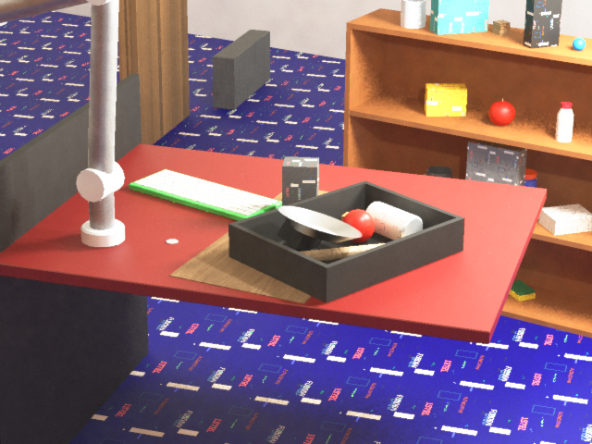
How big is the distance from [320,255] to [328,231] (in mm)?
58

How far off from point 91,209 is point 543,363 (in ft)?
4.785

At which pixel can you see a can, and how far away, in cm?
[393,221], 299.3 cm

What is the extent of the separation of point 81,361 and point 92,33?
0.949 metres

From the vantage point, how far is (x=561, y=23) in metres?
6.079

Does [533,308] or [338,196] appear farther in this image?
[533,308]

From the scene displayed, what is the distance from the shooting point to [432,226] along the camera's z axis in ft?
9.924

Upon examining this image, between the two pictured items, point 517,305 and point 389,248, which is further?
point 517,305

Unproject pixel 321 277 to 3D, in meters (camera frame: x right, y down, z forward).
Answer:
(0.050, 0.107, 2.734)

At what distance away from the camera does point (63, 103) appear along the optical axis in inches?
236.72

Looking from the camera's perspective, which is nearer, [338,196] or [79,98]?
[338,196]

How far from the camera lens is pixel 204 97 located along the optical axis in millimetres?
6107

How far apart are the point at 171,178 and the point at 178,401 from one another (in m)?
0.633

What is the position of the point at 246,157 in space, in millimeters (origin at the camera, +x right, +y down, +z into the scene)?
(-125, -162, 3538)

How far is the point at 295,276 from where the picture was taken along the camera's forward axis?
279.4 centimetres

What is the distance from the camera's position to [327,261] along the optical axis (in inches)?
115.13

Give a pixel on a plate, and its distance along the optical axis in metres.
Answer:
(318, 225), 2.955 metres

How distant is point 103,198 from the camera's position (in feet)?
9.730

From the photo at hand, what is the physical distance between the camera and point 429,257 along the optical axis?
2.920m
